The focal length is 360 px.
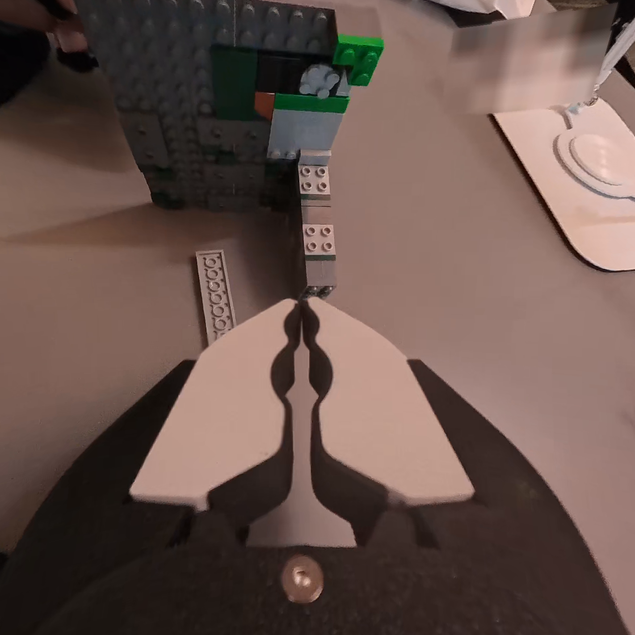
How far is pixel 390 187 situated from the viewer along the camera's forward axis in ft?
0.921

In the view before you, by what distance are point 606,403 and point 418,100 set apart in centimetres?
29.1

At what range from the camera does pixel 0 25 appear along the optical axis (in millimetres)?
217

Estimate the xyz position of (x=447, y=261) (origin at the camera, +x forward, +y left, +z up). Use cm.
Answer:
(26.0, -9.0, 3.9)

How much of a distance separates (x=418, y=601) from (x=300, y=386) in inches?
5.85

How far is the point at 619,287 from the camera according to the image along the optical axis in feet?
0.949

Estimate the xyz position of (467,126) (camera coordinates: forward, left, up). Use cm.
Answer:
(34.2, -13.6, 17.4)

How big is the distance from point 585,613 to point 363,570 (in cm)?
3.1

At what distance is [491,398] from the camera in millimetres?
218

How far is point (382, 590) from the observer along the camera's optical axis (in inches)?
1.88

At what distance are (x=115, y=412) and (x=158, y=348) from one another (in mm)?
36

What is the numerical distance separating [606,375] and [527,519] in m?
0.242

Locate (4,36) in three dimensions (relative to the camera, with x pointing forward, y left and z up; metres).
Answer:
(0.239, 0.213, 0.189)

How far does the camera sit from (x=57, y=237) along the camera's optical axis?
19.9 centimetres

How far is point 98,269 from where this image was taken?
19.6 cm

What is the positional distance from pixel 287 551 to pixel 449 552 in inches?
0.99

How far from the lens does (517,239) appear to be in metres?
0.288

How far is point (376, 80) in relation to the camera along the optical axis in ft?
1.126
